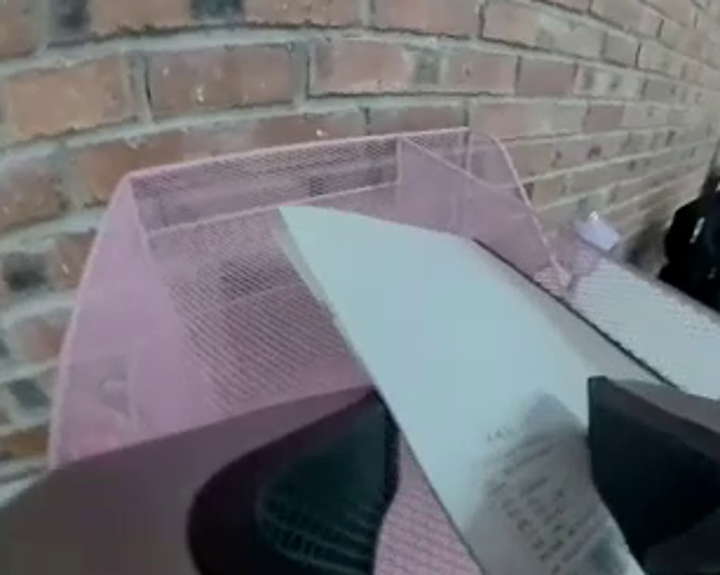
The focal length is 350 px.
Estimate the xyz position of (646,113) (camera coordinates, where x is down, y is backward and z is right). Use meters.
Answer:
(-0.327, -0.471, 0.535)

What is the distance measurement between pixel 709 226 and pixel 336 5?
832 millimetres

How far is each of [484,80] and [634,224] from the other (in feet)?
2.23

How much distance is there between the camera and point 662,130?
0.53m

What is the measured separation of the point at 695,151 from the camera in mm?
676

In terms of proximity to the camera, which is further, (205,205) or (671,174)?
(671,174)

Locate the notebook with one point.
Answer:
(430, 308)

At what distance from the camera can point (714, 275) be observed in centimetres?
53.0

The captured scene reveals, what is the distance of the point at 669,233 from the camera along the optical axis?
2.070 feet

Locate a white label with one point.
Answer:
[554, 510]

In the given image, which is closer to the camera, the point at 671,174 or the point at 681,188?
the point at 671,174

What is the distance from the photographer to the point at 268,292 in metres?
0.34

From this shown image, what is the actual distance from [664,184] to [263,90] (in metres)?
0.98

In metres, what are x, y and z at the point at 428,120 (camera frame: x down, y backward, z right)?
(-0.167, -0.329, 0.061)

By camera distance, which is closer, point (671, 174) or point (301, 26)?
point (301, 26)

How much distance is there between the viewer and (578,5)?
0.953 feet

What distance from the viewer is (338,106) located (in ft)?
0.95

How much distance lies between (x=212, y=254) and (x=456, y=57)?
291 millimetres

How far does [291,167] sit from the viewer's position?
0.999 feet
